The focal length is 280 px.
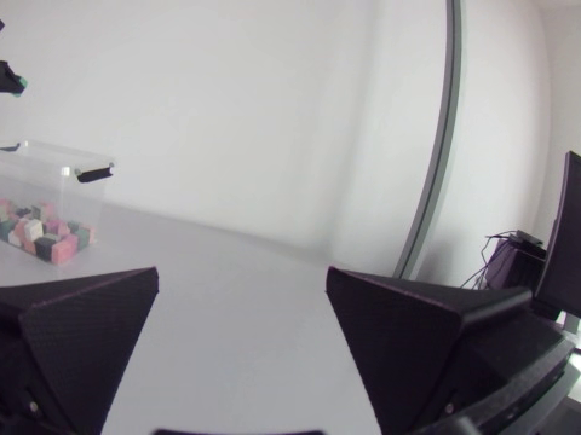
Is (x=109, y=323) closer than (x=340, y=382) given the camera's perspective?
Yes

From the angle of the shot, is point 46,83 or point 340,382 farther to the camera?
point 46,83

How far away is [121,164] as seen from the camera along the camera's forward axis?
68.3 centimetres

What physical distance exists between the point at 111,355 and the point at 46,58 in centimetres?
100.9

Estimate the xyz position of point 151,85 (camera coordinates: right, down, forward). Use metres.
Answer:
(-0.381, -0.378, 0.642)

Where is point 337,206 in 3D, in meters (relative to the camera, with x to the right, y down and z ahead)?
(0.150, -0.036, 0.877)

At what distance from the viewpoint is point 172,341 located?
0.303 metres

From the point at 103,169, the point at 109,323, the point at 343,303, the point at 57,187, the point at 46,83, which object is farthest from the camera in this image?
the point at 46,83

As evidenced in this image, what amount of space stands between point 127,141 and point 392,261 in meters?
0.996

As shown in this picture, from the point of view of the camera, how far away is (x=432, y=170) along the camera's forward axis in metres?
0.670

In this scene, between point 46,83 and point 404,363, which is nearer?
point 404,363

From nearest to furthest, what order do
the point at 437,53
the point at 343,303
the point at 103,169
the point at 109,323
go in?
the point at 109,323 < the point at 343,303 < the point at 103,169 < the point at 437,53

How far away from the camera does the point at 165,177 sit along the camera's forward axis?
0.726 metres

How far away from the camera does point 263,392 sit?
0.271 metres

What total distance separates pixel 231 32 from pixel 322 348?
80.9cm

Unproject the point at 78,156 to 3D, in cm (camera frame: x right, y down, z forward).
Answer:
(-42.5, -12.2, 42.5)

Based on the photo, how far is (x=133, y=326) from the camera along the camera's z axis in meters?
0.073

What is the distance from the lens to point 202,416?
0.695ft

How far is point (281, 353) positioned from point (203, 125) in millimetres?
622

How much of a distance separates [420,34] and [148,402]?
122.1 centimetres

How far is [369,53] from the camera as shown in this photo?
0.763 meters

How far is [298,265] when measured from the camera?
68.6 cm

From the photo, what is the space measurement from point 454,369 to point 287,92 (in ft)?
2.635
